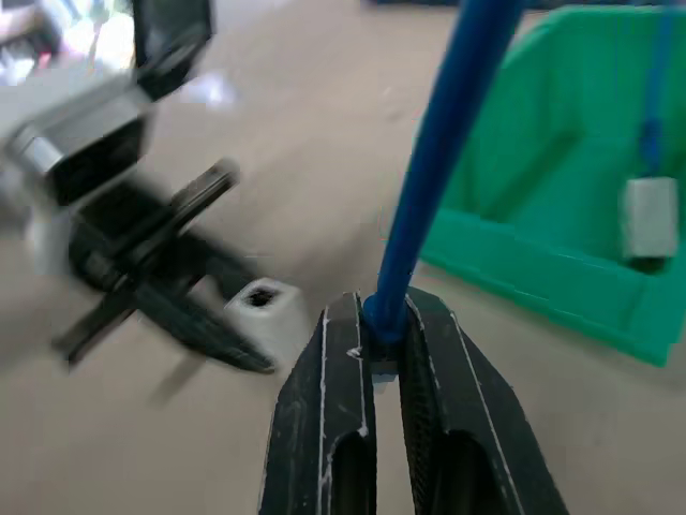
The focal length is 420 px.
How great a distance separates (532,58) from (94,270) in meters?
0.24

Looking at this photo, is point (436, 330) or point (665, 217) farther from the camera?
point (665, 217)

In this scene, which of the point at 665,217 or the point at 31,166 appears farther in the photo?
the point at 665,217

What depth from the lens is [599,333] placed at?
16.1cm

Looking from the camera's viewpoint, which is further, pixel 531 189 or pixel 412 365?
pixel 531 189

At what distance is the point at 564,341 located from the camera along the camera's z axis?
17.5cm

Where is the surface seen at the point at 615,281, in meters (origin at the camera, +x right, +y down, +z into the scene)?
(0.101, 0.009, 0.151)

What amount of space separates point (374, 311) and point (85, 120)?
12.8cm

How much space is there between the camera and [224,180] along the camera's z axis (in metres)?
0.21

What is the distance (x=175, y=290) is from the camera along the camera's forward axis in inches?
6.89

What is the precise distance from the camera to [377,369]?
3.31 inches

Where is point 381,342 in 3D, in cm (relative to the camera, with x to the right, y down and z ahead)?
(0.8, 1.6, 8.1)

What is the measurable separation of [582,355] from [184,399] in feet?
0.57

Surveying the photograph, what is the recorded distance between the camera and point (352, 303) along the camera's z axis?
3.33 inches

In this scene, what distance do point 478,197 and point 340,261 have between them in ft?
0.27

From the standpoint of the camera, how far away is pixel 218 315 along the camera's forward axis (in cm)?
16.9

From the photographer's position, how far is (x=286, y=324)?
169mm
